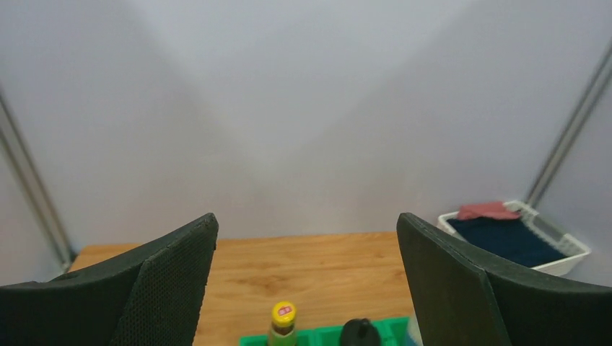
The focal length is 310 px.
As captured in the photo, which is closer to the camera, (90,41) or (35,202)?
(90,41)

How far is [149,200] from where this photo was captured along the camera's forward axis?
692mm

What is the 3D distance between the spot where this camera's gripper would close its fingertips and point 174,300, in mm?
71

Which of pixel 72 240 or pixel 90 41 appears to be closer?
pixel 90 41

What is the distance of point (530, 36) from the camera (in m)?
0.63

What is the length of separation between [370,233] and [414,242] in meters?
0.74

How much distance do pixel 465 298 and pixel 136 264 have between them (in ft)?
0.30

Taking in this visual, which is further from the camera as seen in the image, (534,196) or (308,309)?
(534,196)

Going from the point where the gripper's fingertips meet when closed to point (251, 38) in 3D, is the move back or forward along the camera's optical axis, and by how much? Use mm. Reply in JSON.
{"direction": "forward", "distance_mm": 400}

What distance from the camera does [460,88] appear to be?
667 mm

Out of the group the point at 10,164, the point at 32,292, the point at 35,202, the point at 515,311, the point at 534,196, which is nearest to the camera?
the point at 32,292

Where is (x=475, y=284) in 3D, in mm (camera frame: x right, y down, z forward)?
(45, 30, 84)

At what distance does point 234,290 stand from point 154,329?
0.62 meters

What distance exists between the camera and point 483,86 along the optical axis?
0.67 m

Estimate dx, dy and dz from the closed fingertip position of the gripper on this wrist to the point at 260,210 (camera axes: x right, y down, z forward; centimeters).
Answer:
(-12.2, 6.4, 60.6)

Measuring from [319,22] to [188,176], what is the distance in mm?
414

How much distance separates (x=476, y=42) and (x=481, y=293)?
0.68m

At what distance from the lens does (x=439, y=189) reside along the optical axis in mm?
811

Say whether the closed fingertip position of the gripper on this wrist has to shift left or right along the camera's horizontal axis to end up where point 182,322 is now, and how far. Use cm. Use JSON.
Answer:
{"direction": "left", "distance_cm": 4.2}

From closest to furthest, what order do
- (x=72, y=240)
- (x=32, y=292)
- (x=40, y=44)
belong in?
1. (x=32, y=292)
2. (x=40, y=44)
3. (x=72, y=240)

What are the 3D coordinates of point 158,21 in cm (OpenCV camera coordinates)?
(-25.5, -25.8, 51.3)

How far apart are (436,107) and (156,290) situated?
2.303ft

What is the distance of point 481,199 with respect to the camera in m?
0.85

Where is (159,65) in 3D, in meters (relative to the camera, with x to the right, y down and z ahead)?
(-0.271, -0.197, 0.549)

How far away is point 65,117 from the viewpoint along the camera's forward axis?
0.57m

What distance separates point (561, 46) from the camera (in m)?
0.65

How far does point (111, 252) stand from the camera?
2.356ft
